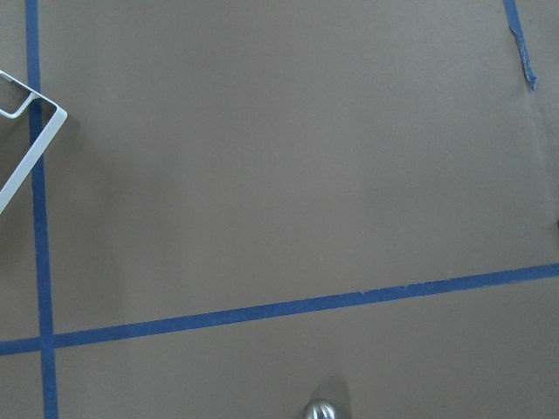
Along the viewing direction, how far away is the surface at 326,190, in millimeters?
318 mm or so.

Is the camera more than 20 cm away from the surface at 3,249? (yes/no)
yes

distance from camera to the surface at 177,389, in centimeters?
29.3 cm.

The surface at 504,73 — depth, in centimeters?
Roughly 33.7 cm.

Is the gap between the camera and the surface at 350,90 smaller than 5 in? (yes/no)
no

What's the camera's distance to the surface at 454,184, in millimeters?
Around 321 mm.

